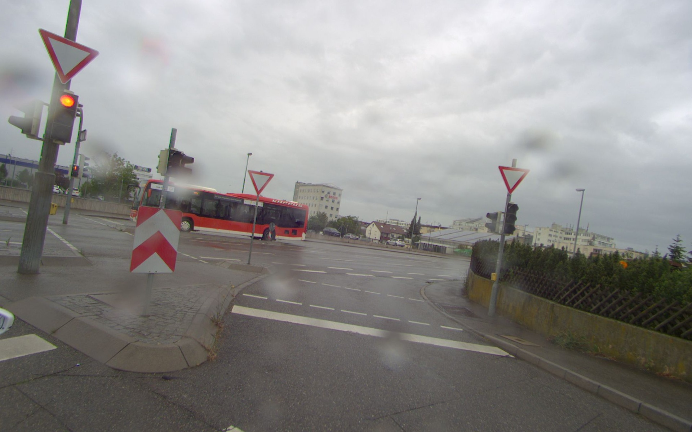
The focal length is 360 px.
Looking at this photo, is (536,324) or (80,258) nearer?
(80,258)

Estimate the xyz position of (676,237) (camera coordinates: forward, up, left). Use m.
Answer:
(32.19, -1.06, -29.80)

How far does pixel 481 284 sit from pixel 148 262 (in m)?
10.3

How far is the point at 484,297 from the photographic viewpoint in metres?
11.6

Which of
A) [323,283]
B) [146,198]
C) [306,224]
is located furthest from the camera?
[306,224]

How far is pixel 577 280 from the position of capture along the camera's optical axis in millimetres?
7664

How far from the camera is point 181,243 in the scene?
433cm

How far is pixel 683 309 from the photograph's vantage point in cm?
594

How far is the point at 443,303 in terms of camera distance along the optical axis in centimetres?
1124

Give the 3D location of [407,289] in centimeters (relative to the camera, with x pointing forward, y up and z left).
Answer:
(1376, -237, -231)

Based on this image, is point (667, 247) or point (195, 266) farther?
point (667, 247)

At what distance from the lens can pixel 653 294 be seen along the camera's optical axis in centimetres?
645

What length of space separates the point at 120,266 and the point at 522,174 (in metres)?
10.4

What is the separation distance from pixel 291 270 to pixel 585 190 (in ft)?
91.1

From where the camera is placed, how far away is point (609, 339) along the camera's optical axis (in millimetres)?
6682

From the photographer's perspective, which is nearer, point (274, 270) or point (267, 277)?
point (267, 277)

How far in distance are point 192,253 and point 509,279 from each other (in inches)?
352

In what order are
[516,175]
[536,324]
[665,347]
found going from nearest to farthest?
[665,347], [536,324], [516,175]

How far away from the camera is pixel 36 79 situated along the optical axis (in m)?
5.93

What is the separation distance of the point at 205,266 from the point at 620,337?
32.8 ft

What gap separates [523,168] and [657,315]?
4.72 meters

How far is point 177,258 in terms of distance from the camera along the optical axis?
4378 mm

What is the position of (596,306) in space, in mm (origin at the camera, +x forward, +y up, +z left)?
(7269, -1595, -5094)
